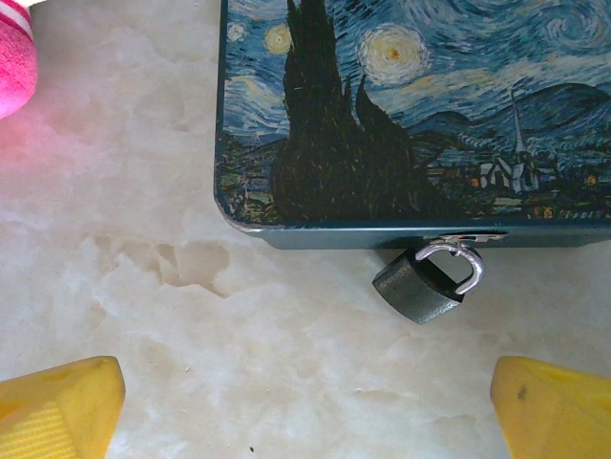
If the plush toy is pushed straight away from the padlock, which way does the plush toy slide in the image, right or left?
Answer: Left.
Starting a slow upward pan at the bottom of the picture, which would a viewer see before the other: the plush toy or the padlock?
Answer: The padlock.
In the camera image, which way does the gripper travel when it goes straight from the padlock over to the plush toy: left or right?
Answer: Left.
If the image is revealed gradually from the bottom up, which of the plush toy or the padlock appears first?
Answer: The padlock.
